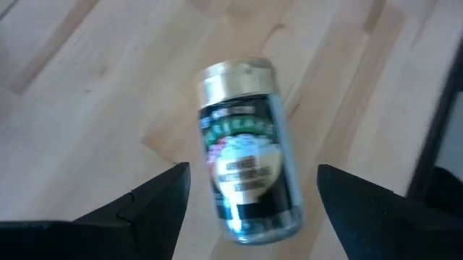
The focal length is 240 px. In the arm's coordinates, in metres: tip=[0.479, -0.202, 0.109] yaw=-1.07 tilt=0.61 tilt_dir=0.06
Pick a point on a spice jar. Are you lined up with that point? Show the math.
Spice jar: at (245, 147)
Where the gripper would land if lowered vertically: (238, 174)
Error right in the image ≈ 0.004 m
Error up in the image ≈ 0.015 m
Image right, in the arm's axes = (cos(yaw), sin(yaw)) = (cos(-1.07), sin(-1.07)) = (0.480, -0.877)
Image up, in the arm's axes = (-sin(yaw), cos(yaw)) = (0.877, 0.480)
Move = error right × image right + error up × image up = 0.004 × (0.480, -0.877) + 0.015 × (0.877, 0.480) = (0.015, 0.004) m
New position = tip + move = (0.479, -0.202) + (0.015, 0.004) = (0.494, -0.198) m
Length of the move = √(0.015² + 0.004²) = 0.016 m
Lined up (within 0.02 m)? 0.016 < 0.02, so yes
